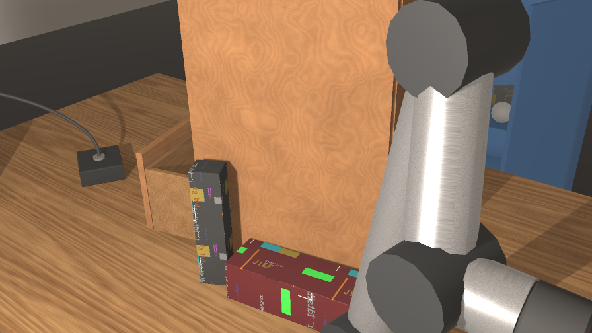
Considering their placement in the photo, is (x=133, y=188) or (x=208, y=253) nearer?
(x=208, y=253)

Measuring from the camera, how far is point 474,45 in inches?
16.76

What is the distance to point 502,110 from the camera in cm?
190.4

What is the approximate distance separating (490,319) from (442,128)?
14.3 cm

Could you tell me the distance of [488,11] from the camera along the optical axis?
44.2cm

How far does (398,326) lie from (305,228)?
0.428 meters

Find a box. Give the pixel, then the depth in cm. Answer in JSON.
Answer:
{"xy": [211, 219], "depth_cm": 89.3}

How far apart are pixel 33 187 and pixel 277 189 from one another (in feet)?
2.030

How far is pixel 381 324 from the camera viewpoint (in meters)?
0.641

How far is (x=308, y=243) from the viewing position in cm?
90.7

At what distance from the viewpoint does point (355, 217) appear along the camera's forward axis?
0.851 m

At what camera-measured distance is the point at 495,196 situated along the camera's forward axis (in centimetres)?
117.4

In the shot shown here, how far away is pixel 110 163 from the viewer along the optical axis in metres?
1.245

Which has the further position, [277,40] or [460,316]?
[277,40]

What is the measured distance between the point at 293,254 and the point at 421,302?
475 mm

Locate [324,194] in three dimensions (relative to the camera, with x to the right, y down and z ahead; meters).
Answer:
(0.040, 0.040, 0.855)

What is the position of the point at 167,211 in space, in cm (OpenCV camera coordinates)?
(-22.1, 7.7, 103.2)

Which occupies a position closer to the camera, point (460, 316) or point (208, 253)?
point (460, 316)
